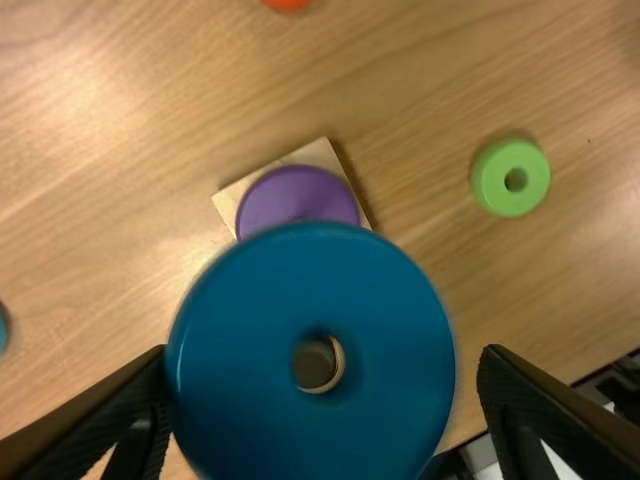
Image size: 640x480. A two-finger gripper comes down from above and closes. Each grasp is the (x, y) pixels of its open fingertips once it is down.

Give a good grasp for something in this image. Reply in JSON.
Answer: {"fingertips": [[491, 226], [516, 125]]}

